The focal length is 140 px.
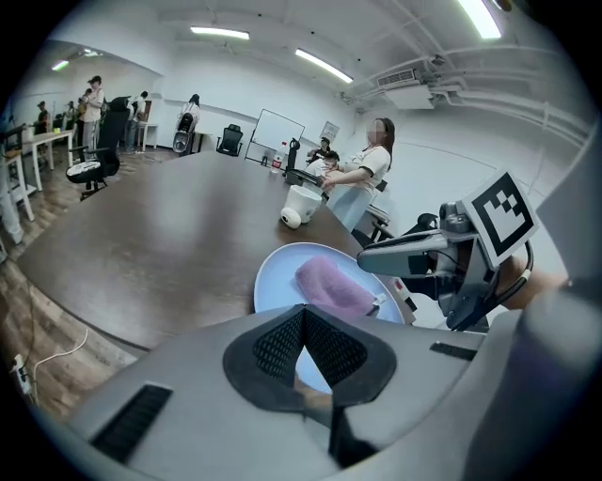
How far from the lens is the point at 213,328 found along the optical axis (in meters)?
0.063

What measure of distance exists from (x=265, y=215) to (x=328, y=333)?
347 millimetres

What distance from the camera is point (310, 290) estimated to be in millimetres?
202

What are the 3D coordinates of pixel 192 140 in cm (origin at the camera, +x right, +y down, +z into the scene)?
(-278.4, -251.3, 266.7)

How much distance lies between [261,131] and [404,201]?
3856 mm

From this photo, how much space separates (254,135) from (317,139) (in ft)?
6.213

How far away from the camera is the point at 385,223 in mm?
1575

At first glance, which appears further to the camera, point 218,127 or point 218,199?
point 218,127

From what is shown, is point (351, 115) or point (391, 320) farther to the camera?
point (351, 115)

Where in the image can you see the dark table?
(142, 217)

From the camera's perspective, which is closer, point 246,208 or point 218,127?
point 246,208

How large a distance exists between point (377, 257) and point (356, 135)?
5192 millimetres

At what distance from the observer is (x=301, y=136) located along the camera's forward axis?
370.6 centimetres

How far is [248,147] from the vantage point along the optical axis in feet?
11.147

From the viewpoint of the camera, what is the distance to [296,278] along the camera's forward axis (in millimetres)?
216

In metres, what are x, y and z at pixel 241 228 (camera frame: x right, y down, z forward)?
(-0.127, -0.020, 0.288)

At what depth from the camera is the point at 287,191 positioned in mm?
681

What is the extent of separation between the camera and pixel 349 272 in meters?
0.286
